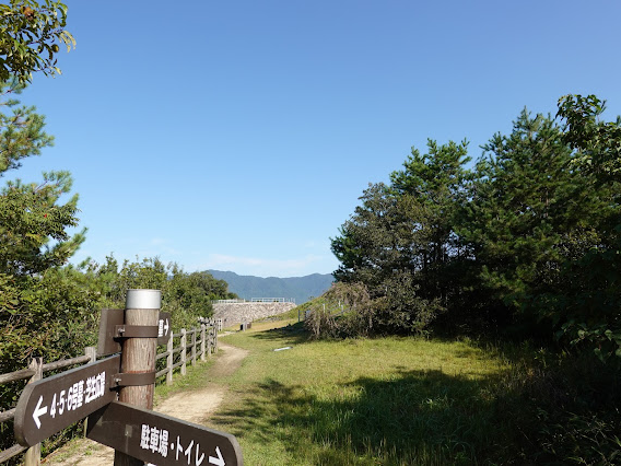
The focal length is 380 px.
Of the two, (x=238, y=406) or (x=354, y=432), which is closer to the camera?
(x=354, y=432)

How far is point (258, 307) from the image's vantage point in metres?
48.1

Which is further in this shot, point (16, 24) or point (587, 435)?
point (587, 435)

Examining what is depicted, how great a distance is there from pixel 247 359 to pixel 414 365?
6.55m

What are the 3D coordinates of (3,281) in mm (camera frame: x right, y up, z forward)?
(-3970, -629, 4813)

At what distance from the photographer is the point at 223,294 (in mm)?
61744

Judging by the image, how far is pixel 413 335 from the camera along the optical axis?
1816 cm

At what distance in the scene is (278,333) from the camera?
2618 centimetres

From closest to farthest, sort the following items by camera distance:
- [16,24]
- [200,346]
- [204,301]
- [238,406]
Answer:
[16,24] → [238,406] → [200,346] → [204,301]

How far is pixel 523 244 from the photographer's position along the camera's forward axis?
12.7 metres

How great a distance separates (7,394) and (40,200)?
2969 millimetres

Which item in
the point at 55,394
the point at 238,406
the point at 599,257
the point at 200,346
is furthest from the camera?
the point at 200,346

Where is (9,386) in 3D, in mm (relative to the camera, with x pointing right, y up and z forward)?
(-4552, -2321, 5623)

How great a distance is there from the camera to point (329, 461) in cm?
504

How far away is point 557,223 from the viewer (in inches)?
519

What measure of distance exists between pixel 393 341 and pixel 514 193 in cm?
777

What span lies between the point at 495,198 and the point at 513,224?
4.88 ft

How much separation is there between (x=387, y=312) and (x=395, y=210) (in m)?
5.52

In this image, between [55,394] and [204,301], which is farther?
[204,301]

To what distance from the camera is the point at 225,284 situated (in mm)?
62998

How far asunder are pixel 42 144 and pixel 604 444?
8.83 m

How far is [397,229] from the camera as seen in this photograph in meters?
20.1

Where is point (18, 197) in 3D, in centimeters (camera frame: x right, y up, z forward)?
(-434, 53, 553)
